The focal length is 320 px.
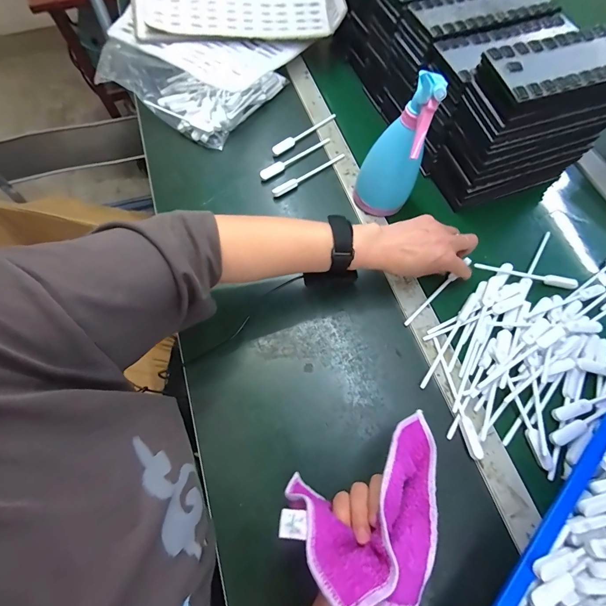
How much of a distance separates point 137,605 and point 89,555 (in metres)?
0.05

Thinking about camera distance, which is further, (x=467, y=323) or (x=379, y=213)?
(x=379, y=213)

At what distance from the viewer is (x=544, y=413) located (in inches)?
15.31

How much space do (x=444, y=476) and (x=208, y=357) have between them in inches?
12.29

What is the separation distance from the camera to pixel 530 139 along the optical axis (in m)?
0.41

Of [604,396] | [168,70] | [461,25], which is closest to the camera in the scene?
[604,396]

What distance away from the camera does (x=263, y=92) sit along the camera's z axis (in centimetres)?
58.9

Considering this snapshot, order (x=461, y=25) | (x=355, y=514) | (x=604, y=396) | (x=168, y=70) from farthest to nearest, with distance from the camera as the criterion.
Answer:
(x=168, y=70) → (x=461, y=25) → (x=604, y=396) → (x=355, y=514)

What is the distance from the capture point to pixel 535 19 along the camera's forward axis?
0.44 metres

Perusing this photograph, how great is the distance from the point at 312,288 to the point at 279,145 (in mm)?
266

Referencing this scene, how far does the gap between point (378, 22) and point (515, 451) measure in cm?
63.8

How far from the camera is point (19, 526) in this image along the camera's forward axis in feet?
0.55

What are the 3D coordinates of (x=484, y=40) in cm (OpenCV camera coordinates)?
(24.3, -35.1, 43.6)

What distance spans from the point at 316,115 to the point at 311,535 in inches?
24.15

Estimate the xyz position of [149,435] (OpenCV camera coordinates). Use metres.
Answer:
(-0.137, 0.118, 0.287)

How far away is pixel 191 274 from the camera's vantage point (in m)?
0.31

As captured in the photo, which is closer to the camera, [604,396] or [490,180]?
[604,396]

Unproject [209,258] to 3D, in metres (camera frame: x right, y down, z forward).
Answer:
(-0.093, -0.044, 0.322)

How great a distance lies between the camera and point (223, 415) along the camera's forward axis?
39.9cm

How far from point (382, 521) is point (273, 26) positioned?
2.474ft

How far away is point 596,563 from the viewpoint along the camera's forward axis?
0.957 ft

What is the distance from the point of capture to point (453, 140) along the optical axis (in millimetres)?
455

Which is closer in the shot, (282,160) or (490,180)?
(490,180)
